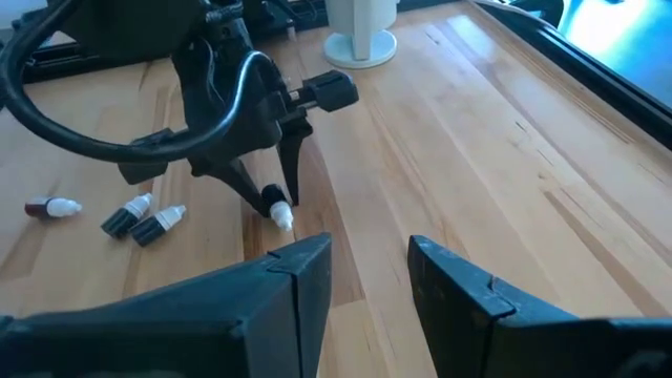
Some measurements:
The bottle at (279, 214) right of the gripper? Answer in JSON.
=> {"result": false}
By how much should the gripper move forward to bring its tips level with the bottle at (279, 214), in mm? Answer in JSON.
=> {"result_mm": 174}
